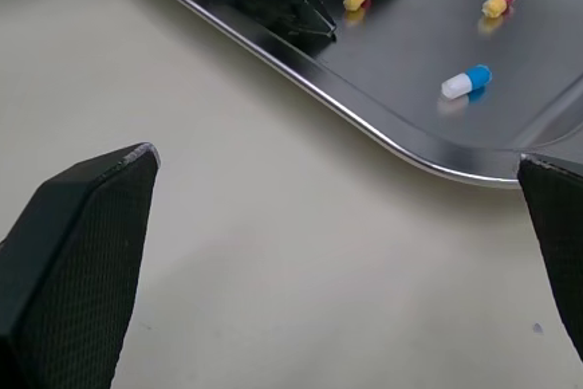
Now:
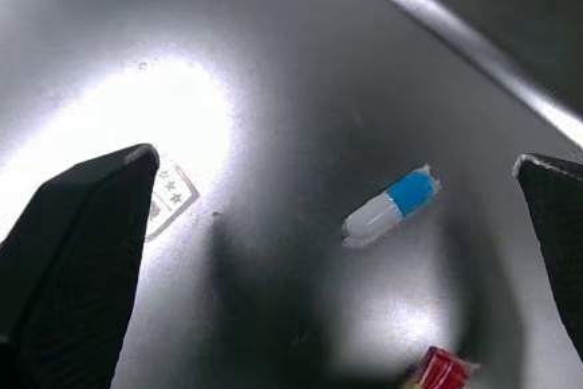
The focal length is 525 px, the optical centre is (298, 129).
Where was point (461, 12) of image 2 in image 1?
out of view
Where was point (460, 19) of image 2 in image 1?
out of view
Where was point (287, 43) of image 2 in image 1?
out of view
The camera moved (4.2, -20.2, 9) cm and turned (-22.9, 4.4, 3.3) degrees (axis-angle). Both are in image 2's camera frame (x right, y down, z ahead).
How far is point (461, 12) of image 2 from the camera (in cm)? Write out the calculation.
Match in image 1: out of view, so can't triangulate
Depth ≈ 13.9 cm
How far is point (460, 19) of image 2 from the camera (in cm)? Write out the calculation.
Match in image 1: out of view, so can't triangulate
Depth ≈ 14.0 cm
